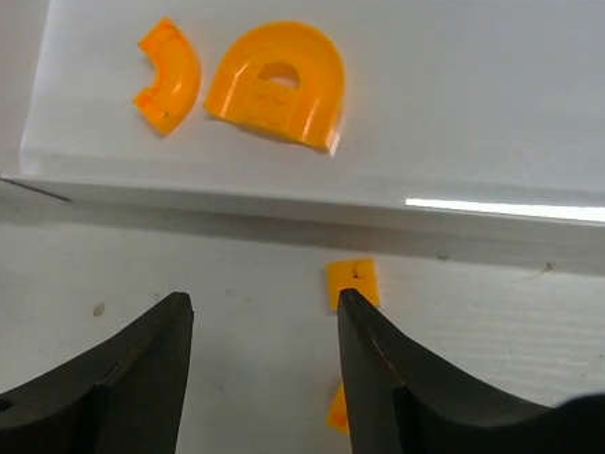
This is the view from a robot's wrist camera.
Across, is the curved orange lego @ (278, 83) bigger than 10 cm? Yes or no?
no

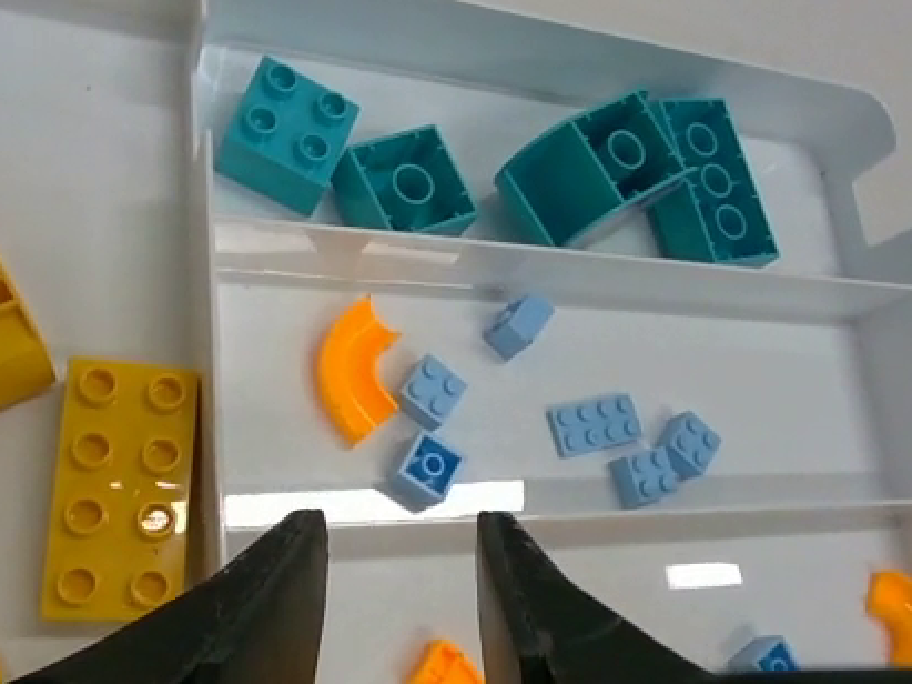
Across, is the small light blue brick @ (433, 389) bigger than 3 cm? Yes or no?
no

